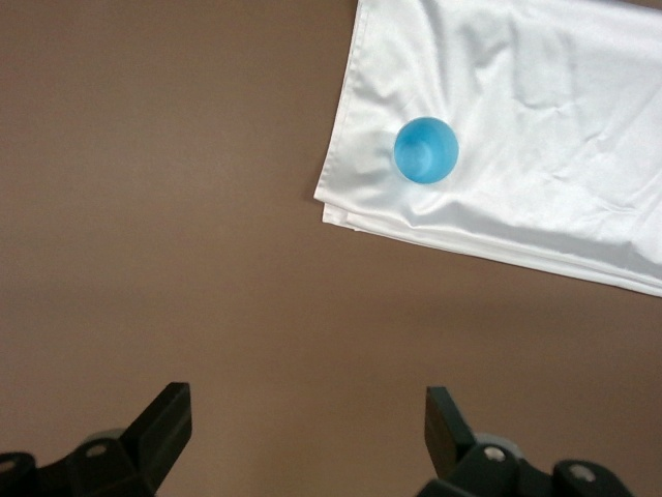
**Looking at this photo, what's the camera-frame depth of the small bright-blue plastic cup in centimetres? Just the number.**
45.2

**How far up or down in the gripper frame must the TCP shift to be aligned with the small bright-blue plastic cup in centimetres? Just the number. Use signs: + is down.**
-15.3

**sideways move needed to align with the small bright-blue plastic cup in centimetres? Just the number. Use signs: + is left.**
-11.4

